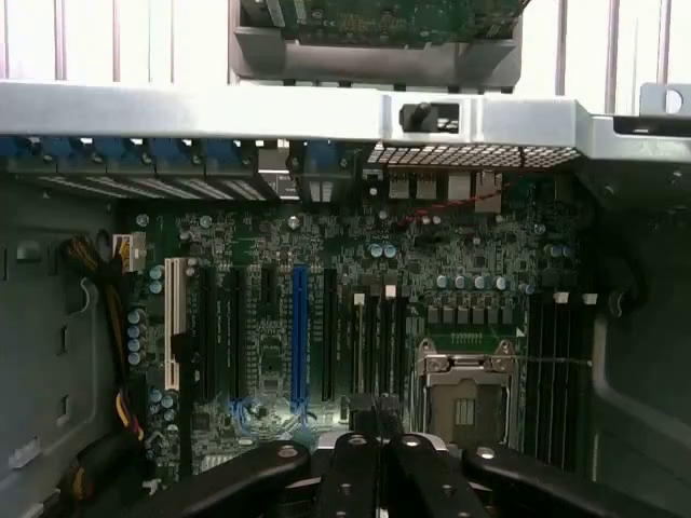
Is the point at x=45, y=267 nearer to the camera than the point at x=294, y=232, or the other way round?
point at x=45, y=267
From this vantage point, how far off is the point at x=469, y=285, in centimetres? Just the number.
29.5
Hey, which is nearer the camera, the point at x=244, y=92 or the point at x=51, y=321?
point at x=244, y=92
